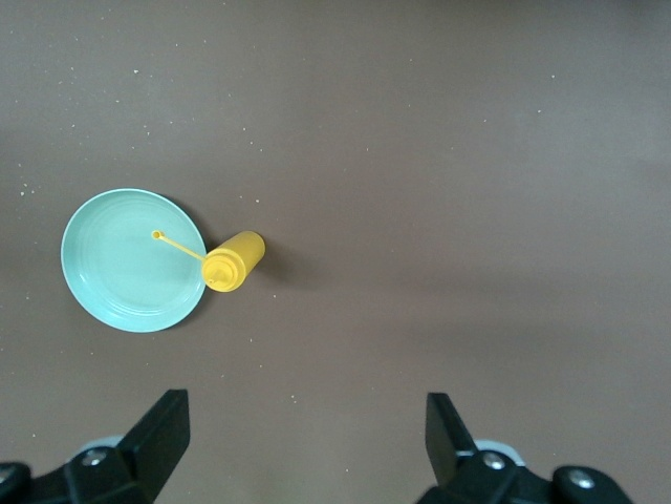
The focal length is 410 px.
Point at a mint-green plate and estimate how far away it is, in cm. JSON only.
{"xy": [129, 278], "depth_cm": 56.8}
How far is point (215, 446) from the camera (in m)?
0.626
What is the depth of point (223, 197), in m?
0.555
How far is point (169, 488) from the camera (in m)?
0.640
